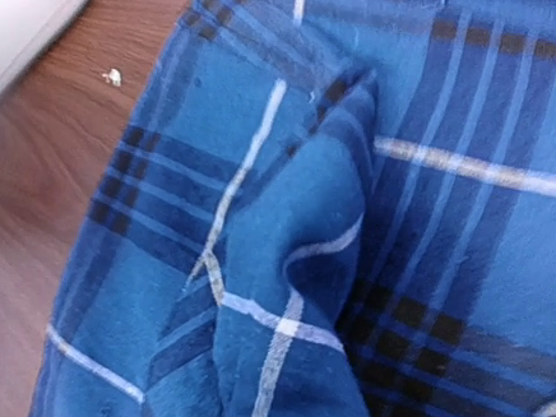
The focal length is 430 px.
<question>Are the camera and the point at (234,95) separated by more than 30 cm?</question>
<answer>No</answer>
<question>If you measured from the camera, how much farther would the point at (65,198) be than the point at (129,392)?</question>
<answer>5.4 cm</answer>
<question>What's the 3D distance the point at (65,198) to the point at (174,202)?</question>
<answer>7.1 cm</answer>
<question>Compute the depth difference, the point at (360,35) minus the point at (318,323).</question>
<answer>3.3 cm</answer>
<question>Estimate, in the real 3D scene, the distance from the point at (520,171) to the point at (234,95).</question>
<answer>9.0 cm</answer>
